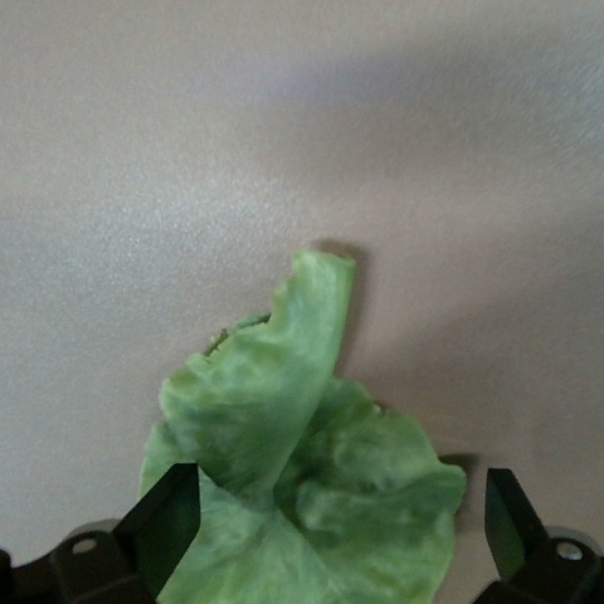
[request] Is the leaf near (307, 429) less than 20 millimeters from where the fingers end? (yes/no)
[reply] No.
